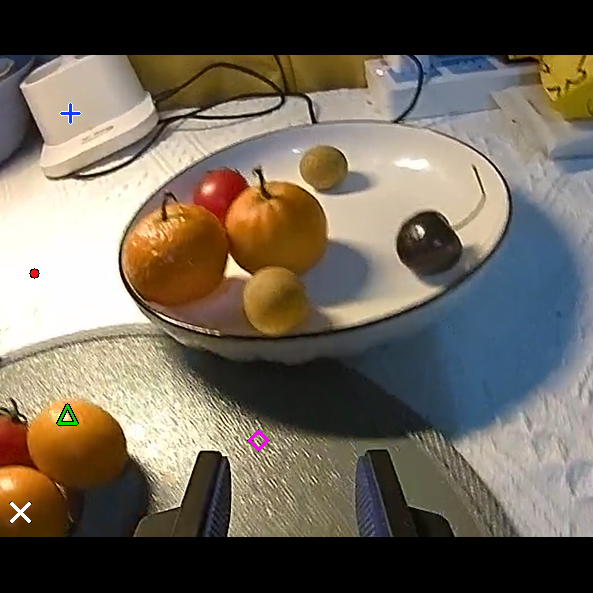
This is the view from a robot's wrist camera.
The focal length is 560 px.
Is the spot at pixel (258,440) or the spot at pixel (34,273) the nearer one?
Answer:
The spot at pixel (258,440).
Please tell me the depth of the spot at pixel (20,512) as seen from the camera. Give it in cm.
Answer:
15.1 centimeters.
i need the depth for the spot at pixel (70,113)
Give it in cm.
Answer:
41.1 centimeters.
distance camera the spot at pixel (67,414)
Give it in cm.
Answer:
17.2 centimeters.
